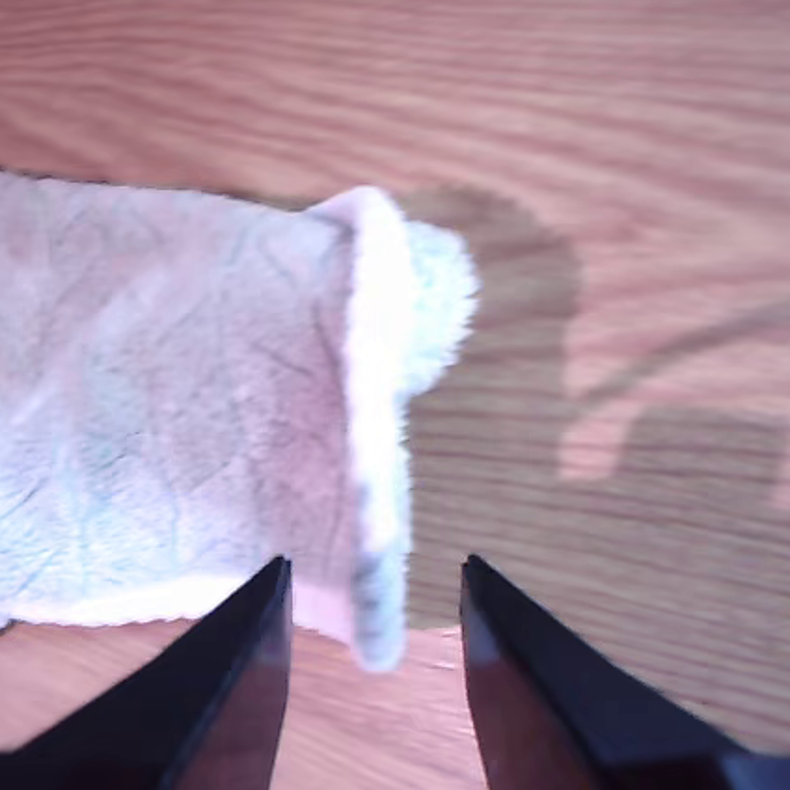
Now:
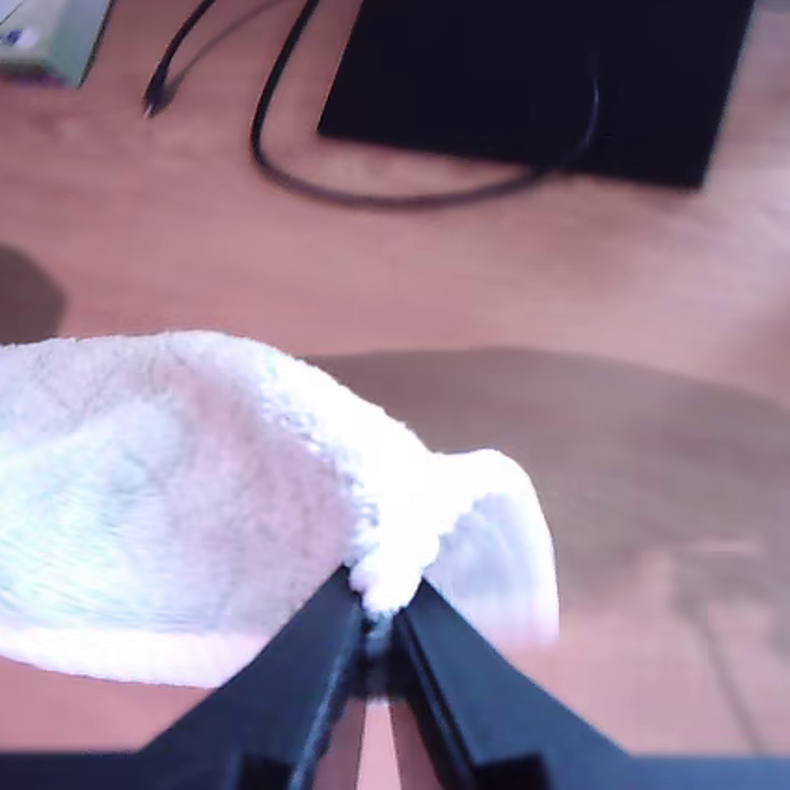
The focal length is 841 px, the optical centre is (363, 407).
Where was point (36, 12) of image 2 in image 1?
out of view
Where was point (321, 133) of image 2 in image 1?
out of view
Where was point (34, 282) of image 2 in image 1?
out of view
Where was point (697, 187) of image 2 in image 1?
out of view
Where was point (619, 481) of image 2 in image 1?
[610, 84]
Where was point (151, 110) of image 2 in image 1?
out of view
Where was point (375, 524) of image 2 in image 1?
moved
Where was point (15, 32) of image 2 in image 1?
out of view
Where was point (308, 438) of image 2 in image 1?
moved
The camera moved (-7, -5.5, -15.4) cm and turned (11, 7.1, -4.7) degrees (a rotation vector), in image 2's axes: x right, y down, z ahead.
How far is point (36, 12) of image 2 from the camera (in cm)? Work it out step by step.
Match in image 1: out of view, so can't triangulate
Estimated depth ≈ 46.8 cm
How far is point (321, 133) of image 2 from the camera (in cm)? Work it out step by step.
Match in image 1: out of view, so can't triangulate
Estimated depth ≈ 41.9 cm
